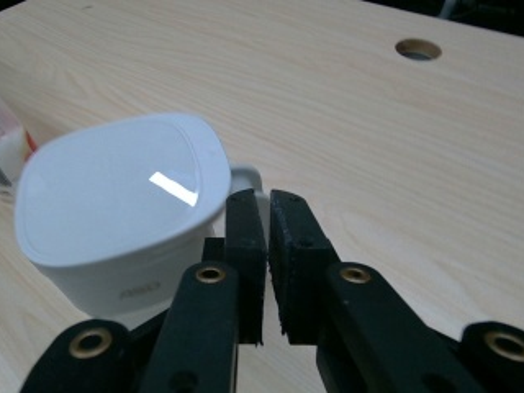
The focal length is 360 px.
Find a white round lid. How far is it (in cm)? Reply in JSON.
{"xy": [125, 184], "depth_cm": 14.6}
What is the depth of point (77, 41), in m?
0.46
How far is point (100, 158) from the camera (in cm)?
15.5
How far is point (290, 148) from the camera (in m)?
0.32
